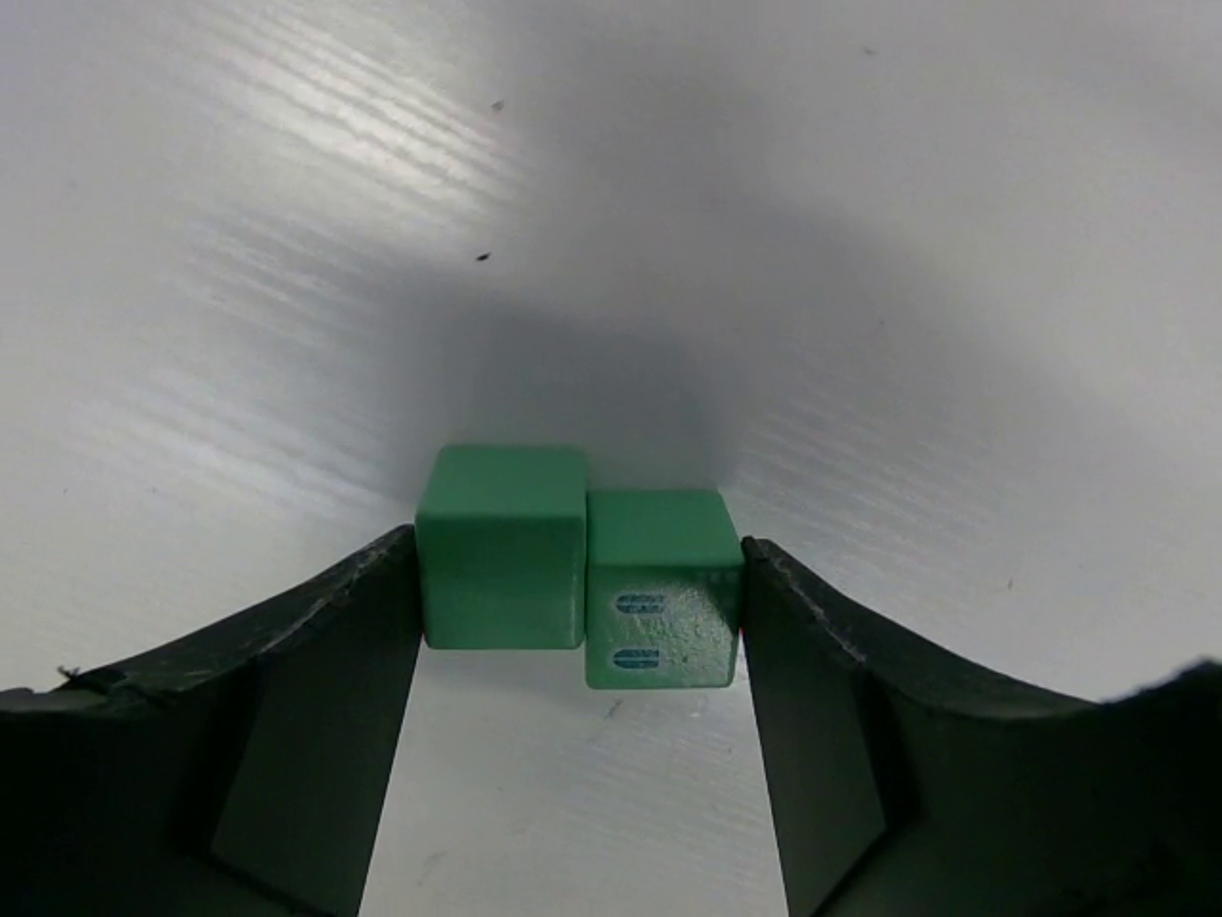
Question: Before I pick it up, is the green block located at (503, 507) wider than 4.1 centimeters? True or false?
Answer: false

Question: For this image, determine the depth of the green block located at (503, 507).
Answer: about 13.2 centimeters

